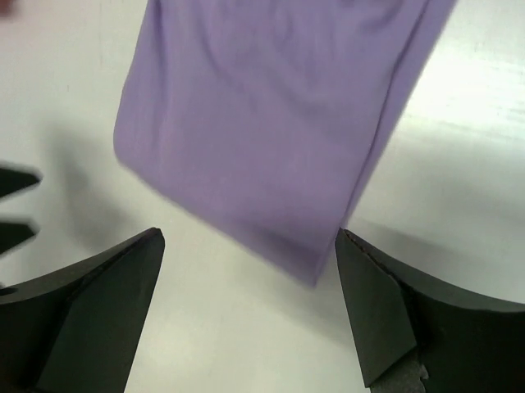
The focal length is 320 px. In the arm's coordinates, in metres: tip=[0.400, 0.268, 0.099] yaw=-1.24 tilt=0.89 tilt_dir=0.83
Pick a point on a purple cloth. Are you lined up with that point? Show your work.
Purple cloth: at (261, 106)
Where the gripper would land, going straight down: (315, 211)
Error right in the picture ≈ -0.042 m
Error up in the picture ≈ 0.072 m
Picture right, in the arm's axes = (cos(yaw), sin(yaw)) = (cos(-1.24), sin(-1.24)) = (0.325, -0.946)
Picture up, in the arm's axes = (-sin(yaw), cos(yaw)) = (0.946, 0.325)
Move = error right × picture right + error up × picture up = -0.042 × (0.325, -0.946) + 0.072 × (0.946, 0.325) = (0.054, 0.063) m
Goal = tip + move = (0.400, 0.268) + (0.054, 0.063) = (0.454, 0.331) m
Length of the move = √(0.054² + 0.063²) = 0.083 m
Lined up (within 0.02 m)? 0.083 ≥ 0.02, so no
